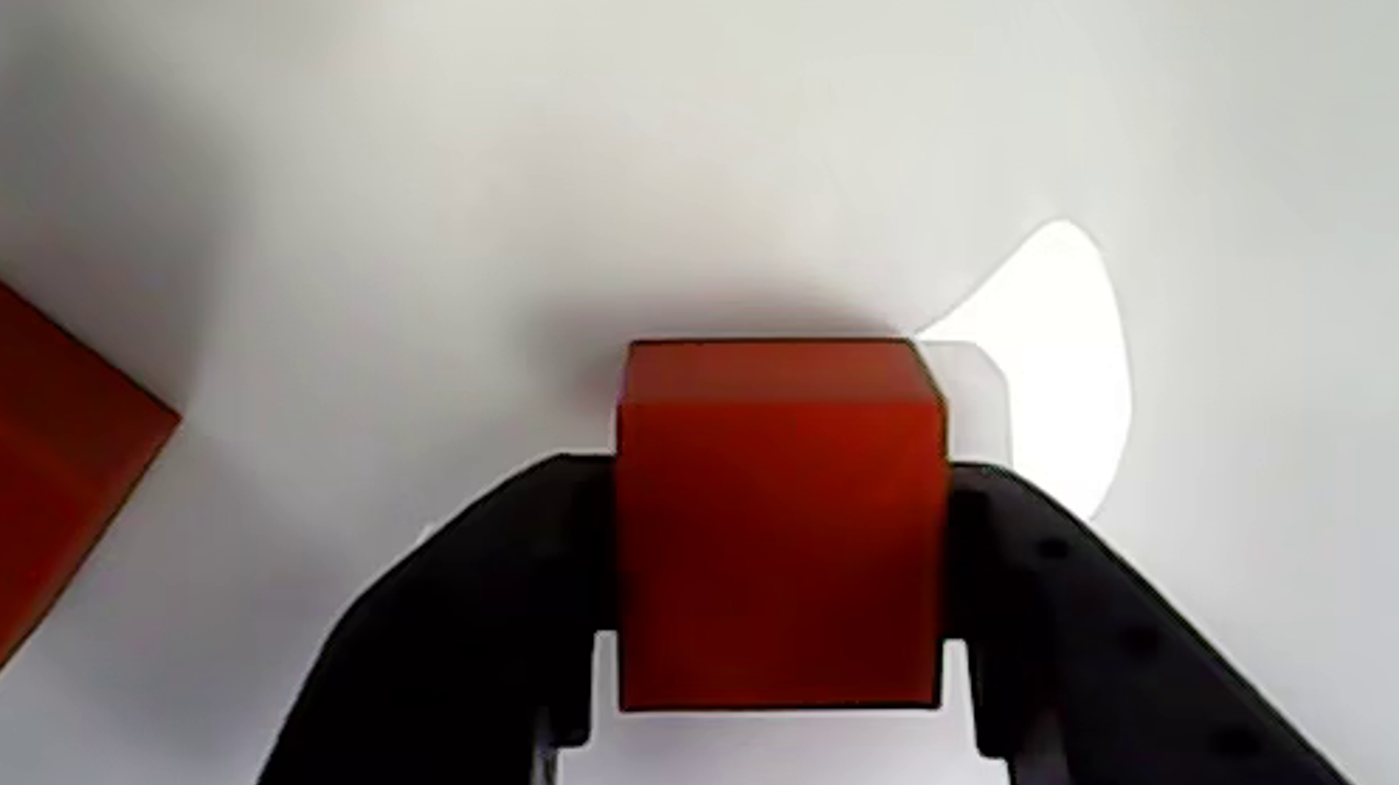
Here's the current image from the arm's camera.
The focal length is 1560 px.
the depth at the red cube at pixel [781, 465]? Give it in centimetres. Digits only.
9.9

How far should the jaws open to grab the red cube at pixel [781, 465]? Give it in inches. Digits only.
0.8

